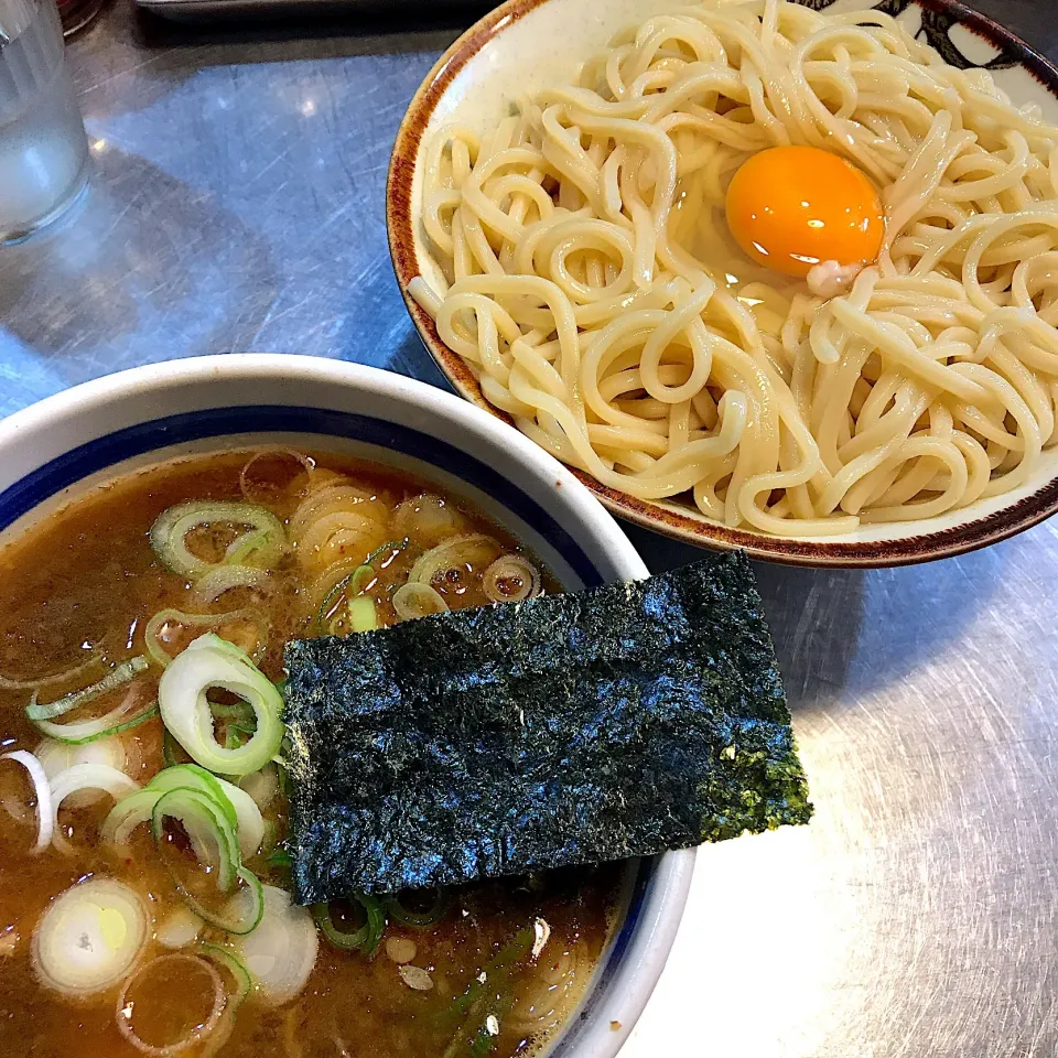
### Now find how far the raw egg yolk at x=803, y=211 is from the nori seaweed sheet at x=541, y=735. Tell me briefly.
roughly 19.1 cm

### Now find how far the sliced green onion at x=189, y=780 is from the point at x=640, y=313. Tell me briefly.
roughly 16.2 cm

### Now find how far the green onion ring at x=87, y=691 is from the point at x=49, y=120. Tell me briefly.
roughly 19.6 cm

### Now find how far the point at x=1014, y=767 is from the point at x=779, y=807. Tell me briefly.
roughly 13.0 cm

